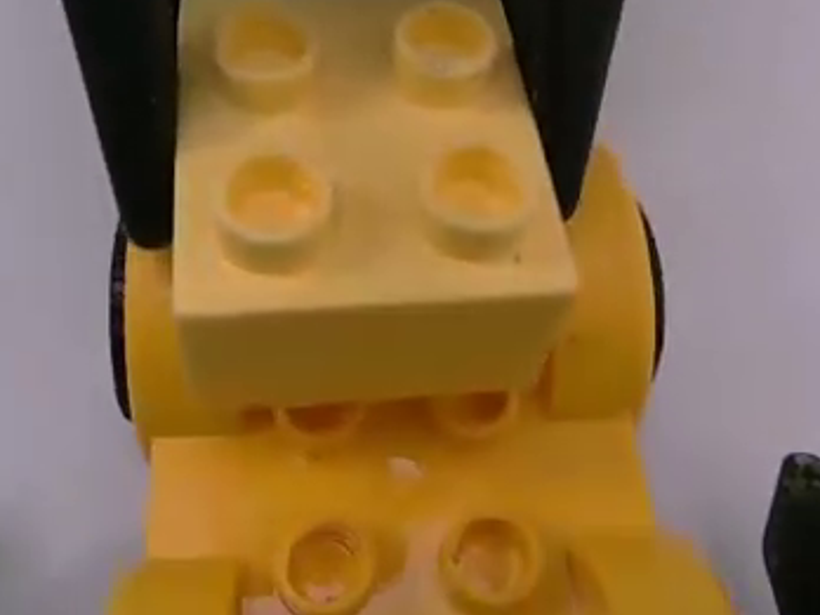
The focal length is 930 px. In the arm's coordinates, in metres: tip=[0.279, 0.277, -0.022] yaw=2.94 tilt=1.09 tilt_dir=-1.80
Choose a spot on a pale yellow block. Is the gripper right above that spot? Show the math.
Pale yellow block: at (375, 151)
Going straight down, the gripper lands at: (362, 512)
Error right in the picture: about 0.000 m
Error up in the picture: about 0.020 m
Picture right, in the arm's axes = (cos(yaw), sin(yaw)) = (cos(2.94), sin(2.94)) = (-0.980, 0.200)
Picture up, in the arm's axes = (-sin(yaw), cos(yaw)) = (-0.200, -0.980)
Move = error right * picture right + error up * picture up = 0.000 * (-0.980, 0.200) + 0.020 * (-0.200, -0.980) = (-0.004, -0.020) m
New position = tip + move = (0.279, 0.277) + (-0.004, -0.020) = (0.275, 0.257) m
Length of the move = sqrt((-0.004)^2 + (-0.020)^2) = 0.02040 m
Lined up (within 0.02 m)? 0.02040 >= 0.02, so no
